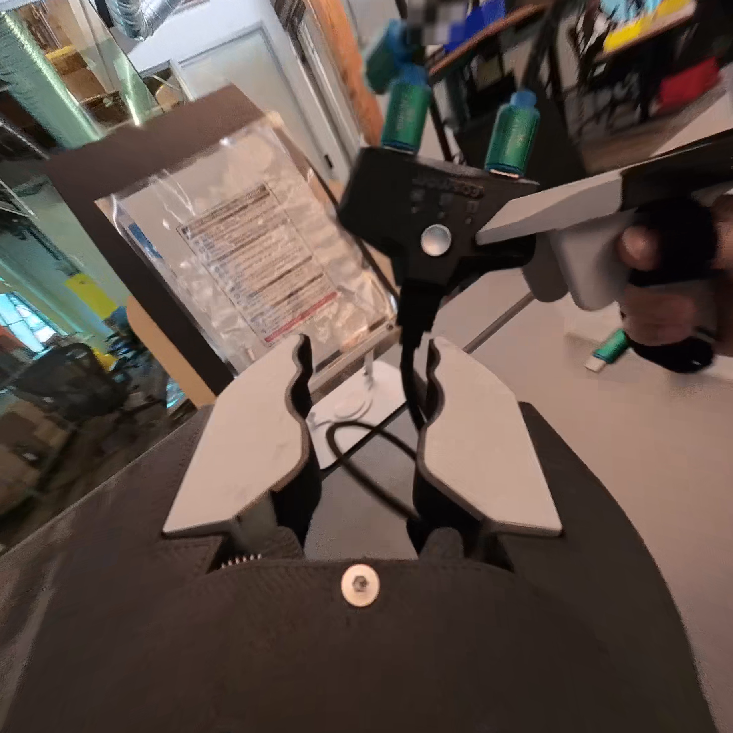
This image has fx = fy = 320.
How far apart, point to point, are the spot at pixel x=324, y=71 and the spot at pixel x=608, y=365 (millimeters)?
Roughly 4998 millimeters.
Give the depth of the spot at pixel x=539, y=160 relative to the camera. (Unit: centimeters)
I'd estimate 96.5 centimeters.
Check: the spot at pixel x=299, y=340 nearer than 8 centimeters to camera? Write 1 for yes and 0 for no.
0
